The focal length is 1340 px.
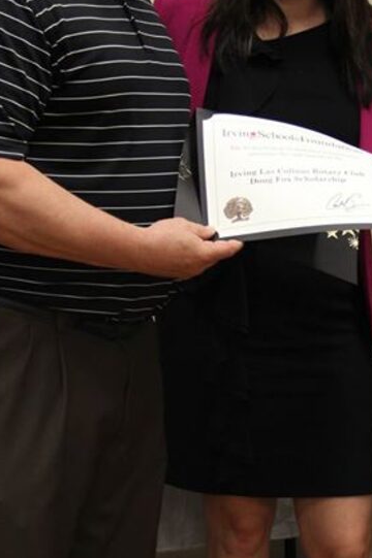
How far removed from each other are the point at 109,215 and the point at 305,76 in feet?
1.92

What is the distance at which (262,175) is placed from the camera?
6.37 feet

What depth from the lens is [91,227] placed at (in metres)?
1.76

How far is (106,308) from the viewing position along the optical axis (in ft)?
6.27

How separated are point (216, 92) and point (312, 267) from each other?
1.09ft

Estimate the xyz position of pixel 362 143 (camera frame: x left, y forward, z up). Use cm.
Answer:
(-29, 222, 23)

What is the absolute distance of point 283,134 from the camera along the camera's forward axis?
2.02 meters

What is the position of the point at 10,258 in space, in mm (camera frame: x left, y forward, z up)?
(238, 1833, 28)

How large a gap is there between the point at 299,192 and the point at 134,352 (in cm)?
34

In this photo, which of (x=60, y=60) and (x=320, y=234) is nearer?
(x=60, y=60)

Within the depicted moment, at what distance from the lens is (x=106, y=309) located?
1.91m

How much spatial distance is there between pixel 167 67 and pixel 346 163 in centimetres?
32

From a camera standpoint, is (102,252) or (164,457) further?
(164,457)

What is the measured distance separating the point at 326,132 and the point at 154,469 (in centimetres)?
62

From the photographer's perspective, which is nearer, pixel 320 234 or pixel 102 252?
pixel 102 252

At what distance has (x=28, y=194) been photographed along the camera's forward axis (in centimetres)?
173

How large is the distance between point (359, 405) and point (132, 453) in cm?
48

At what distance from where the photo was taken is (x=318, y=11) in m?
2.28

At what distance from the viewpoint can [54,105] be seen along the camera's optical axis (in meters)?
1.81

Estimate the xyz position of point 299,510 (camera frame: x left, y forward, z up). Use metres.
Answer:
(-0.20, 2.38, -0.41)

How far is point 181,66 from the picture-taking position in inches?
77.1
